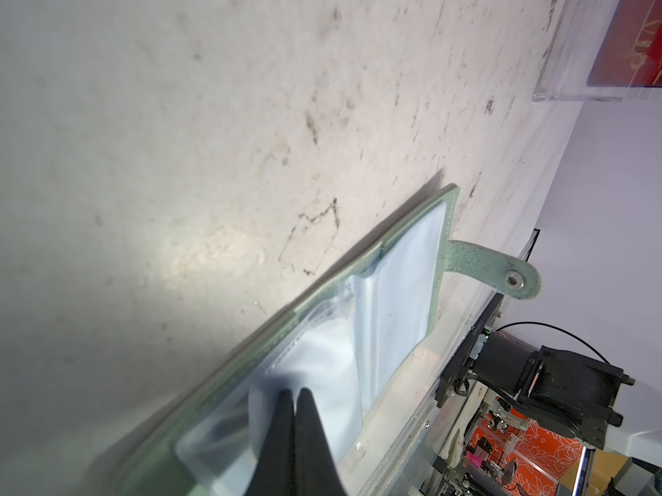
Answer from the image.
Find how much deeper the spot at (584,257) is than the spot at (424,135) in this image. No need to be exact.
0.50 m.
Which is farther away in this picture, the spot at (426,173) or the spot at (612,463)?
The spot at (612,463).
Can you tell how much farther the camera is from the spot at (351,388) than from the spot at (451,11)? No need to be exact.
0.04 m.
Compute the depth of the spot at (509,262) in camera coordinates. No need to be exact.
0.15 m.
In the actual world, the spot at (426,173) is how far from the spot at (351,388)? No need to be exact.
0.09 m.
